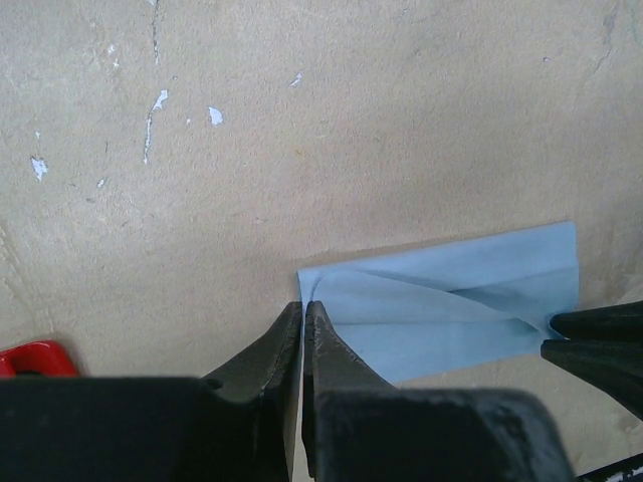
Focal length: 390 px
closer to camera: the point at (130, 449) or the point at (627, 49)?

The point at (130, 449)

What is the depth value of the point at (625, 289)?

Roughly 8.1 in

i need the depth for the point at (126, 185)

Roughly 6.3 in

